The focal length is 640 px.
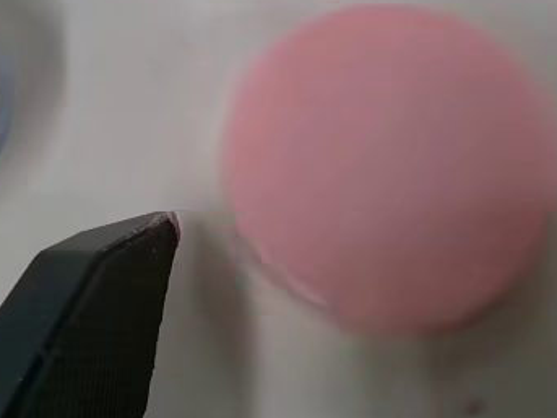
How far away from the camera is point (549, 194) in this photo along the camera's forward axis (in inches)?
3.61

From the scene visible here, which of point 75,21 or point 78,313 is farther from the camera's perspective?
point 75,21

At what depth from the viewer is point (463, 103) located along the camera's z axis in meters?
0.095

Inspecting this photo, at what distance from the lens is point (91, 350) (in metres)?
0.071

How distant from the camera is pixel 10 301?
7.0 cm

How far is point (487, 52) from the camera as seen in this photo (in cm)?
9.8

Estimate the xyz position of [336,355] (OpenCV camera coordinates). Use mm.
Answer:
(9, 23, 101)

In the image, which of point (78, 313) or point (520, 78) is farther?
point (520, 78)

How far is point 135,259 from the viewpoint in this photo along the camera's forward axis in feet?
0.275

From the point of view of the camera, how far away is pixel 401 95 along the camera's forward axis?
0.096 m

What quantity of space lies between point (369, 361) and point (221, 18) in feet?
0.216

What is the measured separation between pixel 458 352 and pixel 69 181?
7.0 cm

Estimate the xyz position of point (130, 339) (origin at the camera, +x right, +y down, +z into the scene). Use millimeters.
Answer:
(-18, 16, 82)

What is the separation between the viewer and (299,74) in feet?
0.323

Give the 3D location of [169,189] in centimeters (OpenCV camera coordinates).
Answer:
(-1.8, -0.3, 10.9)

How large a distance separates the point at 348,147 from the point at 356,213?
0.010 meters

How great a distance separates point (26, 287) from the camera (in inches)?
2.81

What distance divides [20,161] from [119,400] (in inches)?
2.02

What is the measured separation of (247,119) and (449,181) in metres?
0.032

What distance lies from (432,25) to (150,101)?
5.0 cm

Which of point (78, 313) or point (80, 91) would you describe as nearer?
point (78, 313)
